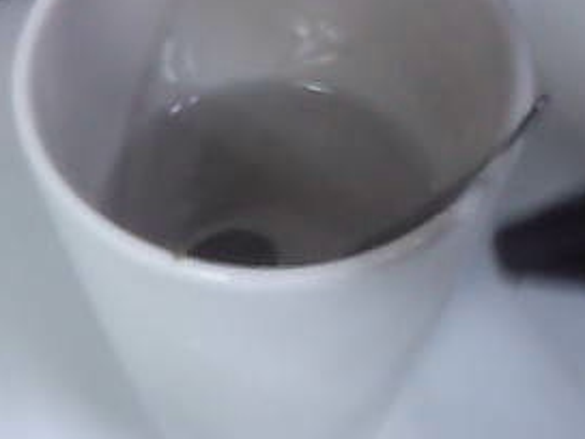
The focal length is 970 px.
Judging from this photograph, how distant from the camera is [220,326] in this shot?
0.156 m

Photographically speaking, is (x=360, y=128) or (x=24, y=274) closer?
(x=360, y=128)

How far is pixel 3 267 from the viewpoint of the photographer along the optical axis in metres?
0.281

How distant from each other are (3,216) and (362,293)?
170 mm

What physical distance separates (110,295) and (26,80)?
3.8cm

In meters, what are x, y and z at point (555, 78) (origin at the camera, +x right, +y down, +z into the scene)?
(0.086, -0.046, 0.322)

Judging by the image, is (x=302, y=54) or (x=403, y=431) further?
(x=403, y=431)

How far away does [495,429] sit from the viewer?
10.11 inches

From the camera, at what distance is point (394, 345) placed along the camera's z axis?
0.186m

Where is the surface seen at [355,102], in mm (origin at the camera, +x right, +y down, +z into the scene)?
(14, -26, 216)

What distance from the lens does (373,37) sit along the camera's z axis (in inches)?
7.85

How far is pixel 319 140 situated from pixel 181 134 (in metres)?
0.032

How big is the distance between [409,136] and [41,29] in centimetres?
8.2

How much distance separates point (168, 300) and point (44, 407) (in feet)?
0.396

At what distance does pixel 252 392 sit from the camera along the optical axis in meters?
0.184

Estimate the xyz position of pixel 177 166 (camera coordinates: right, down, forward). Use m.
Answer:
(-0.028, -0.013, 0.235)

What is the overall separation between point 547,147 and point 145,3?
0.161 m

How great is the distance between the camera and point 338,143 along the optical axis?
0.229 meters

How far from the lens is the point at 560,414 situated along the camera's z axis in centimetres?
25.9

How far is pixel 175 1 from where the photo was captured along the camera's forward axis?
194 millimetres
